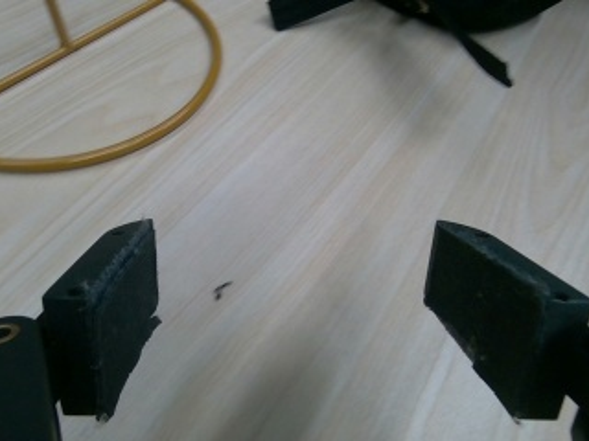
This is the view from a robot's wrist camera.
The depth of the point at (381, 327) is 145 mm.
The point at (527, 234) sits 179 mm from the camera.
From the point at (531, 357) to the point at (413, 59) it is 201 mm.
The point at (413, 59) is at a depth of 234 mm.
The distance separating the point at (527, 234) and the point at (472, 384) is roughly 74 mm.
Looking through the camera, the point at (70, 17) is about 211 mm away.
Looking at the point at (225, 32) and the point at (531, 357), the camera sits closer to the point at (531, 357).
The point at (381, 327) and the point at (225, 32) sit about 180 mm from each other.
